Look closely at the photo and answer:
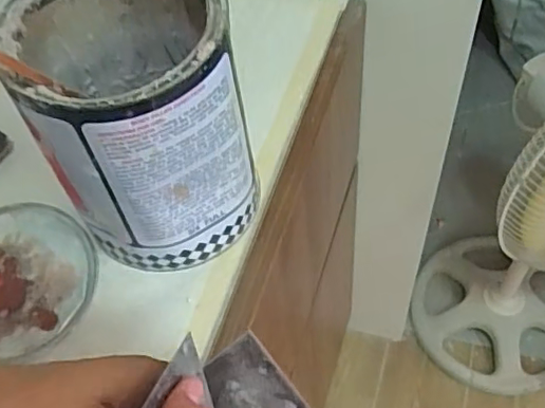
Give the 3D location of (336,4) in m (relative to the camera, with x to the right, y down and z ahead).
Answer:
(0.076, -0.235, 0.734)

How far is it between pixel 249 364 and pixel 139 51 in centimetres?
31.8

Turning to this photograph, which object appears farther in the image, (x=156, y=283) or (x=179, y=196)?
(x=156, y=283)

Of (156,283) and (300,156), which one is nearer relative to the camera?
(156,283)

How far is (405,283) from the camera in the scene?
137.1 centimetres

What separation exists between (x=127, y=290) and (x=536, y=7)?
5.261 feet

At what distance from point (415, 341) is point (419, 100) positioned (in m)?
0.656

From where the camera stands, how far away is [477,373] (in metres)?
1.392

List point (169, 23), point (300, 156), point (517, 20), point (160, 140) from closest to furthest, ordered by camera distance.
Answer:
point (160, 140) → point (169, 23) → point (300, 156) → point (517, 20)

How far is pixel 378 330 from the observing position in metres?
1.484

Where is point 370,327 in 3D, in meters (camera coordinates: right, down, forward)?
(0.242, 0.305, 1.484)

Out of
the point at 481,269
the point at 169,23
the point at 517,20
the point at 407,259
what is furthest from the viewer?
the point at 517,20

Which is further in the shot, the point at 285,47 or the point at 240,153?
the point at 285,47

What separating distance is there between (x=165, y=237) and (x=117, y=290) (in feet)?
0.271

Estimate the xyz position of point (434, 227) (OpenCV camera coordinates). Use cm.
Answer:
(45.3, 6.7, 167.9)

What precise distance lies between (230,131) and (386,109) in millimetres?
702

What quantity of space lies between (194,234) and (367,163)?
29.78 inches

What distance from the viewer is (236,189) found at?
1.645 ft

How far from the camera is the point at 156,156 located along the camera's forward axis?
41.6 centimetres

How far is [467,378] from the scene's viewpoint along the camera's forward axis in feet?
4.567

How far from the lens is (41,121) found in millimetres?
396

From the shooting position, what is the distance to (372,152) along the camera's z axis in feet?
3.901

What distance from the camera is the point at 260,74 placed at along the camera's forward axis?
2.375ft
